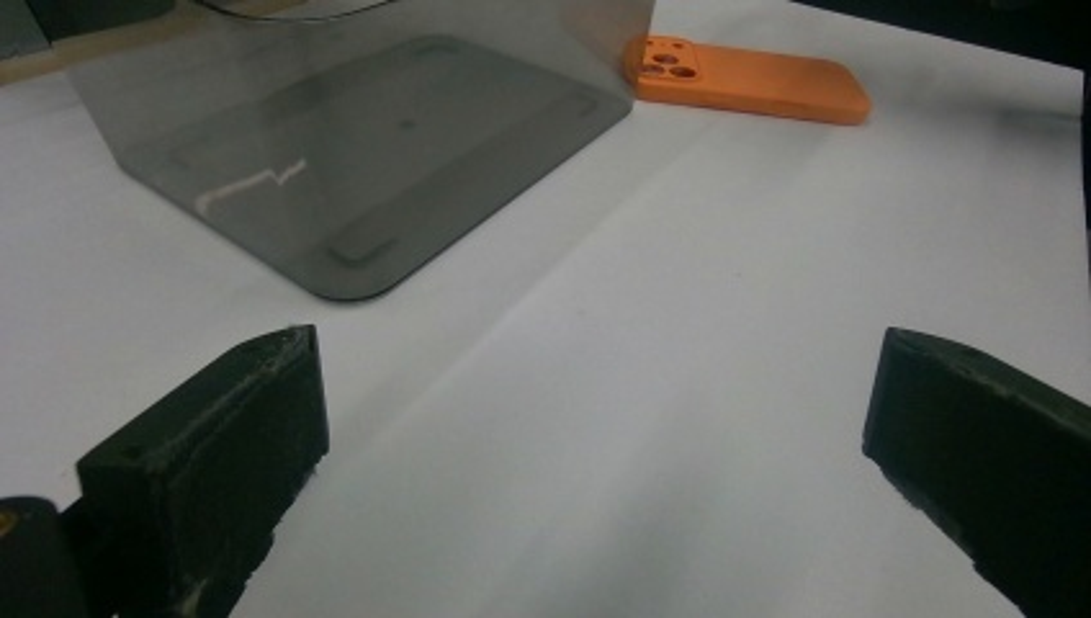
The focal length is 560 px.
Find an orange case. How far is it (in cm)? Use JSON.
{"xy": [706, 75], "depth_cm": 34.7}
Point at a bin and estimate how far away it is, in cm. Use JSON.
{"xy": [338, 124], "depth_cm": 15.8}
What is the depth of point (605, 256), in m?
0.239
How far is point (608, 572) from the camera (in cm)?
15.0
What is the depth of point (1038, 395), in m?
0.065
